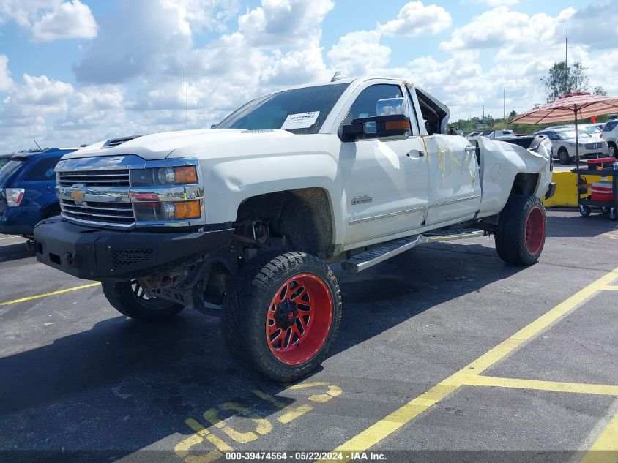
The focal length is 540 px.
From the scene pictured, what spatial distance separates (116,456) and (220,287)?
156cm

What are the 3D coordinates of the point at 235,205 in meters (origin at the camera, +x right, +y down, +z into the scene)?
(-0.45, -0.16, 3.33)

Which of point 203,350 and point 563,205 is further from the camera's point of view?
point 563,205

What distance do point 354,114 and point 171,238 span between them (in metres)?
2.06

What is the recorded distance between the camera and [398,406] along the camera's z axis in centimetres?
328

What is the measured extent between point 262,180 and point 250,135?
37cm

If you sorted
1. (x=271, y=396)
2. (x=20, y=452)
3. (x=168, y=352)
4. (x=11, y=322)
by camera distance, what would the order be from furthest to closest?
(x=11, y=322) → (x=168, y=352) → (x=271, y=396) → (x=20, y=452)

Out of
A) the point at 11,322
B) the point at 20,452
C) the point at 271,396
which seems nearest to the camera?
the point at 20,452

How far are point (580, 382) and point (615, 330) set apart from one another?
114 cm

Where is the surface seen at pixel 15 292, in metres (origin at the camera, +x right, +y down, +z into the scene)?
(-3.60, 0.75, 6.64)

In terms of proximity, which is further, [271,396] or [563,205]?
[563,205]

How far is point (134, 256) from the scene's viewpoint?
10.3 feet

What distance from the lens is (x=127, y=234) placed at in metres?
3.19

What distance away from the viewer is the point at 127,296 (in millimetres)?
4755

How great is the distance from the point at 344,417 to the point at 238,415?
0.64 m

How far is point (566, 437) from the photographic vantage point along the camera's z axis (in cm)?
287

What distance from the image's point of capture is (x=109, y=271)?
3136 mm

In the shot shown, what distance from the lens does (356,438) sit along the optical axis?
295 cm

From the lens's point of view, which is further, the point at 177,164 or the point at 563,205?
the point at 563,205

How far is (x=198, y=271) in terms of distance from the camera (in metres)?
3.65

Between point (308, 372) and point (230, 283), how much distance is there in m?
0.85

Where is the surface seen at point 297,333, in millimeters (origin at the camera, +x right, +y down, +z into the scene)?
(-81, 724, 3861)

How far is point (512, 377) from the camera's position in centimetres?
361
